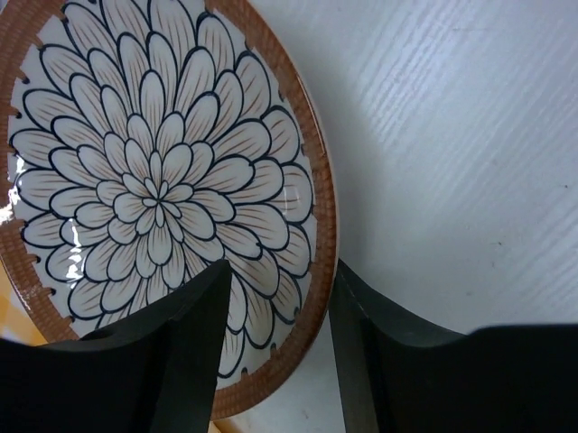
Find out if pixel [562, 270] is farther than 5 cm from the camera
a: Yes
b: No

a

Please report the distance between the lens and pixel [312, 215].
a: 13.4 cm
b: 7.7 cm

a

At what distance from the camera does pixel [52, 206] appear?
a: 10.1 cm
b: 19.2 cm

b

Figure out whether pixel [510, 98] or pixel [176, 48] is nearer the camera.
a: pixel [510, 98]
b: pixel [176, 48]

a

What distance is pixel [440, 234] from the camera at?
a: 9.0 cm
b: 13.3 cm
c: 19.6 cm
d: 6.1 cm

b

Give the depth of pixel [302, 378] relative to the camera.
a: 12.4 cm
b: 17.5 cm
c: 8.8 cm

b

How far is it from pixel [302, 378] over to pixel [510, 98]?
a: 14.8 cm
b: 7.5 cm
c: 3.8 cm
d: 29.1 cm

a

